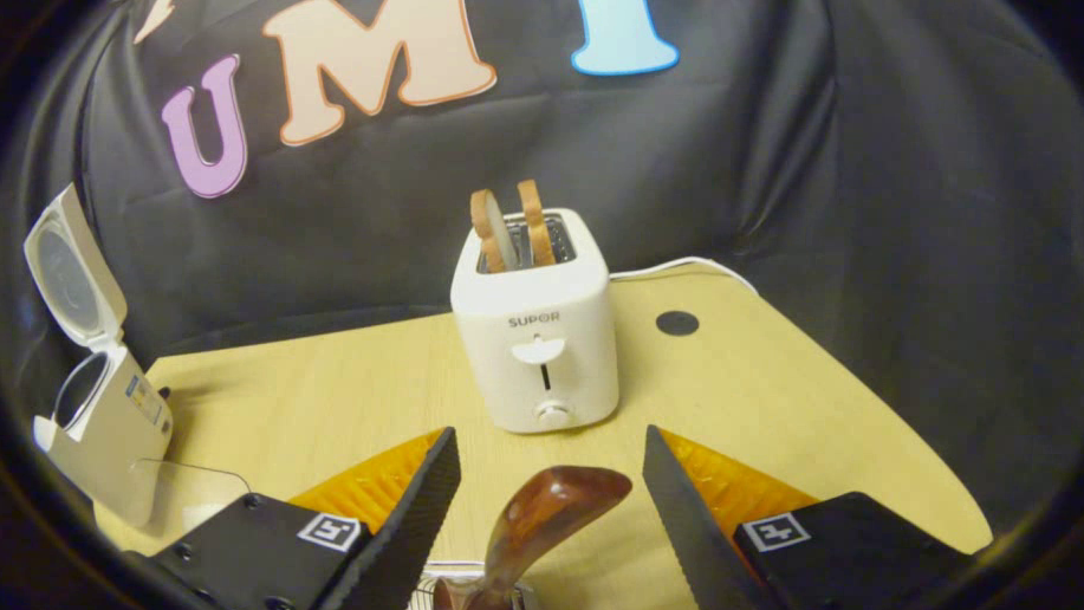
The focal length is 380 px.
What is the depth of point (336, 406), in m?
0.379
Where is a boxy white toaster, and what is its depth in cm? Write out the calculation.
Location: (531, 307)
Endpoints: (461, 334), (610, 309)
Size in pixels = √((610 - 461)² + (334 - 309)²) = 151 px
Physical size ≈ 10.9 cm
Depth = focal length × physical size / size in pixels = 380 × 10.9 / 151 = 27.4 cm
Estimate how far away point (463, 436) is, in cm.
33.4
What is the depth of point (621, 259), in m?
0.639
